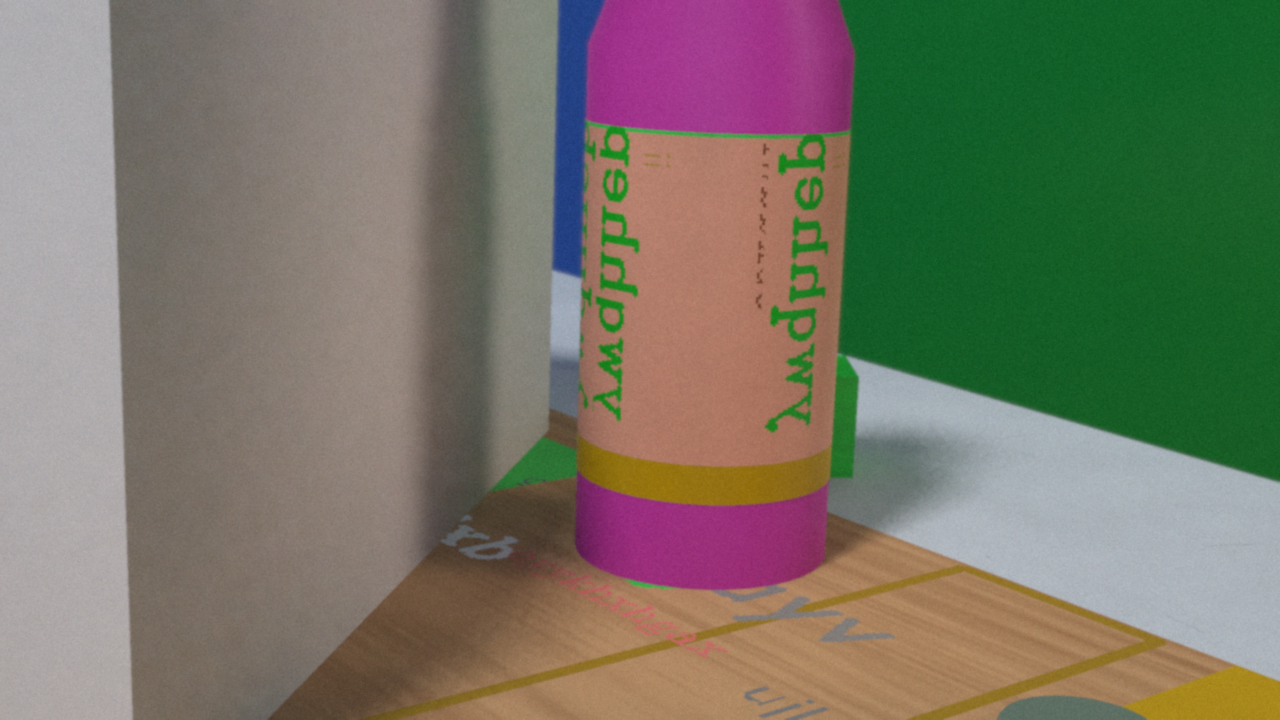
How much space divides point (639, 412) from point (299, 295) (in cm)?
7.2

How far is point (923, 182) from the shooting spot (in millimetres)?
764

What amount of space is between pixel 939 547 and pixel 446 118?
120 mm

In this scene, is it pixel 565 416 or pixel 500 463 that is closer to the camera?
pixel 500 463

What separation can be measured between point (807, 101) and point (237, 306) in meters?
0.105

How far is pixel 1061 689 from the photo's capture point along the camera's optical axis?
0.807ft

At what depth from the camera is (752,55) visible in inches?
10.40

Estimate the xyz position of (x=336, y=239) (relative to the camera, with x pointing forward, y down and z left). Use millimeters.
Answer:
(240, -17, 44)

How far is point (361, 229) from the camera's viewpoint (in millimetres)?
250

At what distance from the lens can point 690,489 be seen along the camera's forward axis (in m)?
0.279

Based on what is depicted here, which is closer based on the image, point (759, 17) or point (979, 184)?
point (759, 17)

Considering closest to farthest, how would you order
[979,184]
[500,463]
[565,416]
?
[500,463]
[565,416]
[979,184]

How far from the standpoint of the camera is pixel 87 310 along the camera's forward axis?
17.8cm

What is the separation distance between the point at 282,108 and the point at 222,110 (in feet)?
0.060

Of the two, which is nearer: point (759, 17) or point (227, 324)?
point (227, 324)

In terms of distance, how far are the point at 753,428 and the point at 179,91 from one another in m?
0.122

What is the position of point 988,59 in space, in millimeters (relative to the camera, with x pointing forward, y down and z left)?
(724, -131, -152)

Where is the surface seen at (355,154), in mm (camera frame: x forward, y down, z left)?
(245, -30, 42)

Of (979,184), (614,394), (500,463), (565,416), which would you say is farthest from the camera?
(979,184)

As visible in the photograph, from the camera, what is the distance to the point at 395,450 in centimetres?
27.3

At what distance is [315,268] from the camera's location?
233 millimetres

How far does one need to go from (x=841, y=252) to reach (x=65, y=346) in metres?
0.146

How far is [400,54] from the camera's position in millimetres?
262
